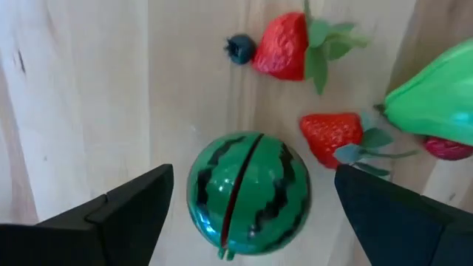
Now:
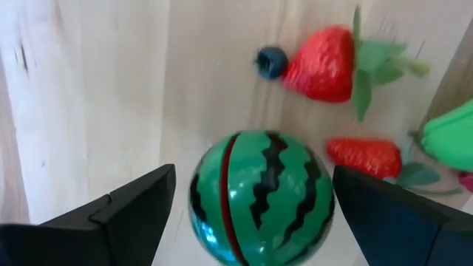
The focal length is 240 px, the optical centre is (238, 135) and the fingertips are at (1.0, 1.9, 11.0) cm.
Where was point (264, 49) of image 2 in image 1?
[233, 37]
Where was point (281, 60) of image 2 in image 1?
[248, 46]
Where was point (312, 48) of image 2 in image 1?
[271, 32]
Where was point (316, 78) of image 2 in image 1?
[277, 59]
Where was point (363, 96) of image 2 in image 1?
[319, 71]
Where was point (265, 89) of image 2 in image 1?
[239, 73]
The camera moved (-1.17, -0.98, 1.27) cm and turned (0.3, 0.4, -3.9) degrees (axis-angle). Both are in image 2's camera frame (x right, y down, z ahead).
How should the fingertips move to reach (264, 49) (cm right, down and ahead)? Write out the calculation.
Same point in image 1: (233, 37)
Lens distortion: small
Corrected for the turn = (233, 37) rotated by (-0.3, -0.4, 3.9) degrees = (238, 38)
Shift in x = 238 − 264 = -26 px
Pixels from centre = 238 − 238 = 0 px
Depth = (focal length × move right − pixels from centre × move ahead) ÷ shift = (240 × (-1.17) − 0 × 1.27) ÷ (-26) = (-280.8 − 0) ÷ (-26) = -280.8 ÷ (-26) = 10.8 cm
Right of the camera = (x − centre x) × depth ÷ focal length = (264 − 238) × 10.8 ÷ 240 = 1.2 cm
Down from the camera = (y − centre y) × depth ÷ focal length = (49 − 135) × 10.8 ÷ 240 = -3.9 cm
Offset = (right, down, depth) − fingertips = (1.2, -3.9, 10.8) − (1.0, 1.9, 11.0) = (0.2, -5.8, -0.2) cm
If I closed now, would that point be between the fingertips? no
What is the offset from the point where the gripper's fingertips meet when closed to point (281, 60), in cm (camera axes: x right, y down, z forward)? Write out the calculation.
Same point in image 1: (248, 46)
Lens distortion: small
Corrected for the turn = (248, 46) rotated by (-0.3, -0.4, 3.9) degrees = (252, 48)
Shift in x = 252 − 281 = -29 px
Pixels from centre = 252 − 238 = 14 px
Depth = (focal length × move right − pixels from centre × move ahead) ÷ shift = (240 × (-1.17) − 14 × 1.27) ÷ (-29) = (-280.8 − 17.78) ÷ (-29) = -298.58 ÷ (-29) = 10.3 cm
Right of the camera = (x − centre x) × depth ÷ focal length = (281 − 238) × 10.3 ÷ 240 = 1.8 cm
Down from the camera = (y − centre y) × depth ÷ focal length = (60 − 135) × 10.3 ÷ 240 = -3.2 cm
Offset = (right, down, depth) − fingertips = (1.8, -3.2, 10.3) − (1.0, 1.9, 11.0) = (0.8, -5.1, -0.7) cm
If I closed now, would that point be between the fingertips? no
